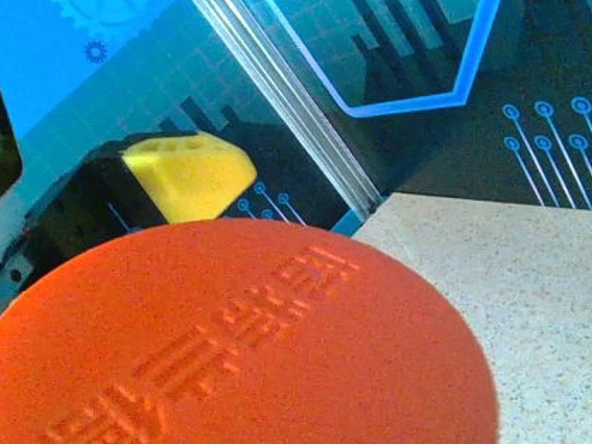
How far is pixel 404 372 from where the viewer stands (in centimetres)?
5.7

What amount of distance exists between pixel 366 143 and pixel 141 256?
0.765 metres

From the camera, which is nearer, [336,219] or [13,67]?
[13,67]

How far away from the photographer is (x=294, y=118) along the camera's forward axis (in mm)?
843

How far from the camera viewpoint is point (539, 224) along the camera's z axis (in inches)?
24.32

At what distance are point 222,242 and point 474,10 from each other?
51.1cm

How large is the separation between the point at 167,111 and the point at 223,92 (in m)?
0.089

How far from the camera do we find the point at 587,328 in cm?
48.3

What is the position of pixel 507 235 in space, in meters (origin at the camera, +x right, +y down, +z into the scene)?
(0.230, 0.015, 0.632)

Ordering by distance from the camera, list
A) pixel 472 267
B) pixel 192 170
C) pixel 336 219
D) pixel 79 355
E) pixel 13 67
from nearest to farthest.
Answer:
1. pixel 79 355
2. pixel 192 170
3. pixel 472 267
4. pixel 13 67
5. pixel 336 219

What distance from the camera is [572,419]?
42.9 cm

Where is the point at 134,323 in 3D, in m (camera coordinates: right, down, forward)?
(-0.018, 0.011, 0.061)

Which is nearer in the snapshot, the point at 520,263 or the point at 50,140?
the point at 520,263

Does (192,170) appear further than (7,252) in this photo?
Yes

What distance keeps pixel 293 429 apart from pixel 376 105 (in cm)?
70.8

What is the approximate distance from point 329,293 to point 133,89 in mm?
736

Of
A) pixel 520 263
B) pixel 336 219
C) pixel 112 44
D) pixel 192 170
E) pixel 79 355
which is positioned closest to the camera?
pixel 79 355

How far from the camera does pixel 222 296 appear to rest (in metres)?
0.065

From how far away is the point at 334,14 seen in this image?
0.658 m

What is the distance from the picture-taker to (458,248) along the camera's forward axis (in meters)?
0.667

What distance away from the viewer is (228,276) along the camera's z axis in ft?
0.222

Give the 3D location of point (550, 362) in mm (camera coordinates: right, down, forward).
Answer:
(211, 118, 479)

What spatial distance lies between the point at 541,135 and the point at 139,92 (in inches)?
19.45
